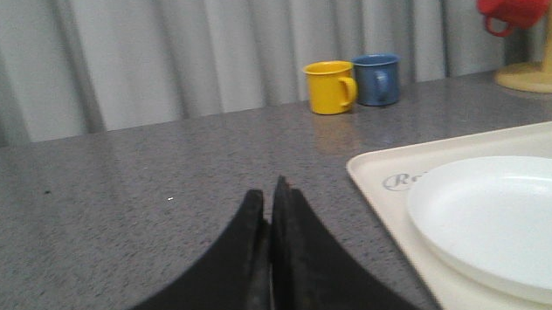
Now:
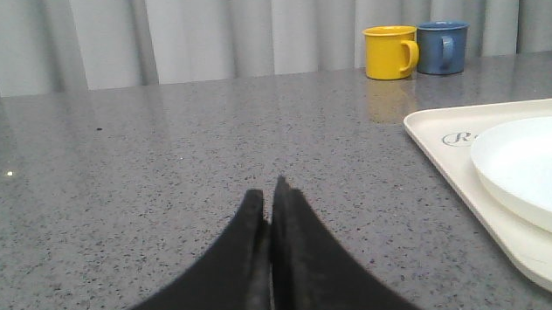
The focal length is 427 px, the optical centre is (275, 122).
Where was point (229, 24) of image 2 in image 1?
[174, 66]
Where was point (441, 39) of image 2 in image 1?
[376, 74]
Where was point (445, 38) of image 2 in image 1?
[380, 73]
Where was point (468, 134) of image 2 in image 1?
[406, 175]
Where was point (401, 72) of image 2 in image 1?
[343, 107]
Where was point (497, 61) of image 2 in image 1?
[429, 88]
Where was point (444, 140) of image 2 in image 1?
[384, 184]
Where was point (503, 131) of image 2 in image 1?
[435, 176]
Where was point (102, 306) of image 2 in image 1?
out of view
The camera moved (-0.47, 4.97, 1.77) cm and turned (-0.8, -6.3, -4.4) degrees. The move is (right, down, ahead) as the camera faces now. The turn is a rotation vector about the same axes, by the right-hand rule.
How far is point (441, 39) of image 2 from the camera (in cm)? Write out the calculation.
Same point in image 1: (376, 74)
Lens distortion: small
With the camera's turn undone = (376, 74) rotated by (0.8, 6.3, 4.4) degrees = (431, 76)
Parallax in y = 76 − 39 = 37 px
Pixels from centre = 76 − 122 = -46 px
Depth = (focal length × move down − pixels from centre × move ahead) ÷ parallax = (427 × 4.97 − (-46) × 1.77) ÷ 37 = (2122.19 − (-81.42)) ÷ 37 = 2203.61 ÷ 37 = 59.6 cm
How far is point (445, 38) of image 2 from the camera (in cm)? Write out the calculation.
Same point in image 1: (380, 73)
Lens distortion: small
With the camera's turn undone = (380, 73) rotated by (0.8, 6.3, 4.4) degrees = (435, 75)
Parallax in y = 75 − 38 = 37 px
Pixels from centre = 75 − 122 = -47 px
Depth = (focal length × move down − pixels from centre × move ahead) ÷ parallax = (427 × 4.97 − (-47) × 1.77) ÷ 37 = (2122.19 − (-83.19)) ÷ 37 = 2205.38 ÷ 37 = 59.6 cm
